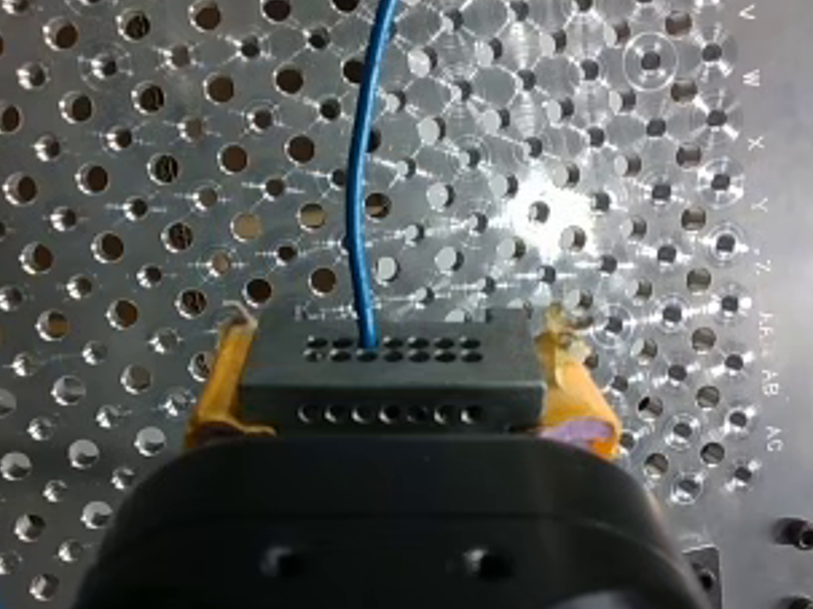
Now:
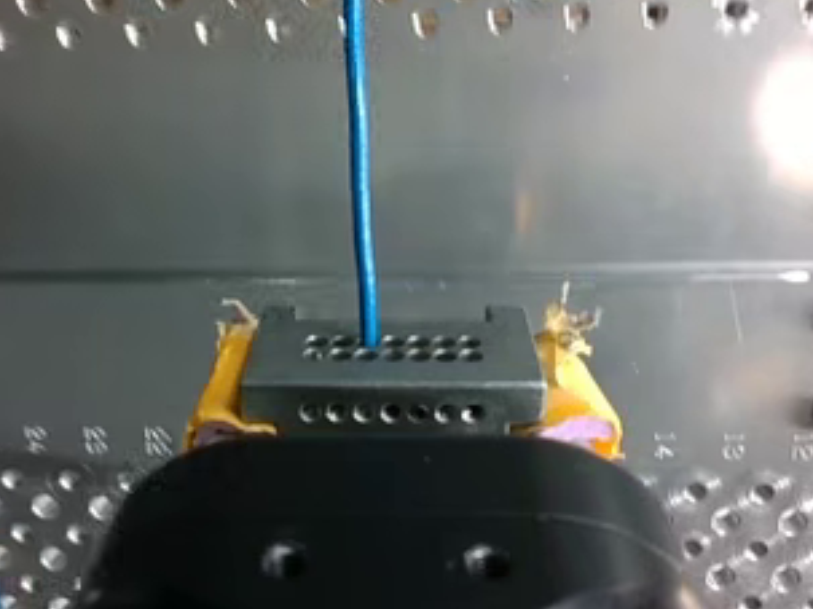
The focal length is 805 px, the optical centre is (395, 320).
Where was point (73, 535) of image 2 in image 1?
out of view
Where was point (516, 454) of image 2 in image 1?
on the gripper
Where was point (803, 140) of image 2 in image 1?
out of view
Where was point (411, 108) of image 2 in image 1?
out of view
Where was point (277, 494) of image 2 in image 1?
on the gripper
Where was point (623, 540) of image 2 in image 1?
on the gripper
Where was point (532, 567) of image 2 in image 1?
on the gripper
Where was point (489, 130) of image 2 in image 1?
out of view
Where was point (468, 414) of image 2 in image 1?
moved
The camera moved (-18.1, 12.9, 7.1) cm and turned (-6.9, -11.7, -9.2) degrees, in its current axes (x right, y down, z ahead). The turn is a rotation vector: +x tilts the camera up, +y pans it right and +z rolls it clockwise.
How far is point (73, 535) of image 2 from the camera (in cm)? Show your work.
Same point in image 1: out of view, so can't triangulate
Estimated depth ≈ 30.1 cm
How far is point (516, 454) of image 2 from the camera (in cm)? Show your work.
Same point in image 1: it moves with the camera, so can't triangulate
Estimated depth ≈ 8.7 cm
